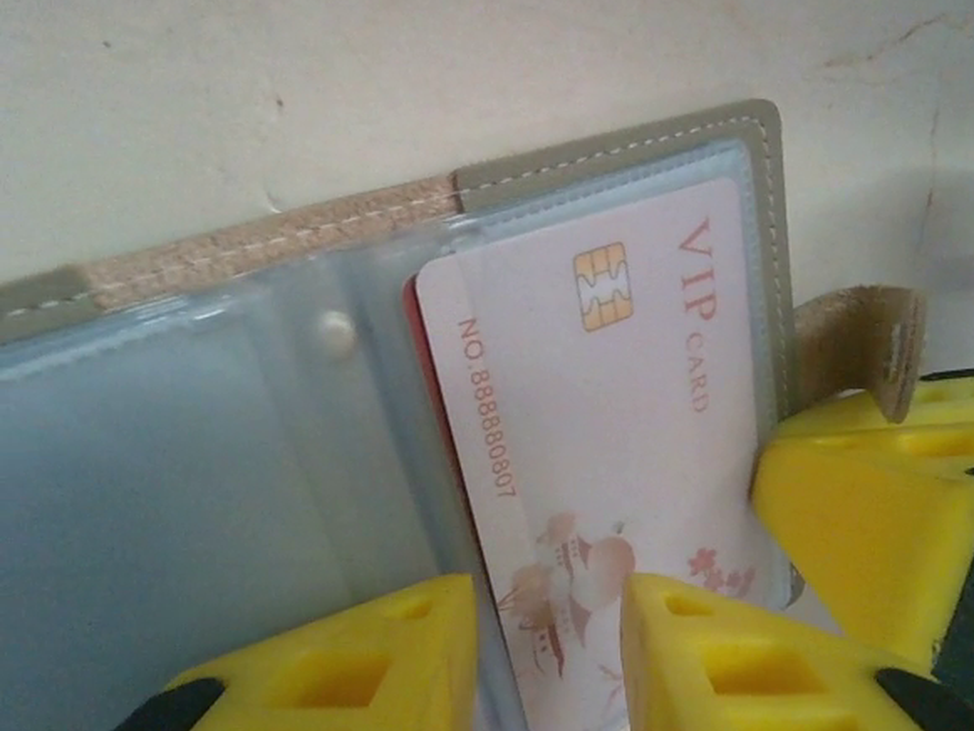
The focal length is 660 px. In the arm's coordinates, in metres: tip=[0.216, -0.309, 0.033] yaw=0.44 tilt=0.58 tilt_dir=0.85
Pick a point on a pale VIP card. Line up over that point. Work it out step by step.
Pale VIP card: pixel (590, 341)
Where the gripper would land: (517, 577)
Gap right in the image ≈ 0.015 m
Gap up in the image ≈ 0.035 m
Image right, in the arm's axes = (cos(yaw), sin(yaw)) = (cos(0.44), sin(0.44)) = (0.905, 0.426)
Image up, in the arm's axes = (-sin(yaw), cos(yaw)) = (-0.426, 0.905)
Move = gap right · image right + gap up · image up = 0.015 · (0.905, 0.426) + 0.035 · (-0.426, 0.905) = (-0.001, 0.038) m
Goal = tip + move = (0.216, -0.309) + (-0.001, 0.038) = (0.215, -0.271) m
Distance to move = √((-0.001)² + 0.038²) = 0.038 m
Lined up already (within 0.02 m)? 0.038 ≥ 0.02, so no
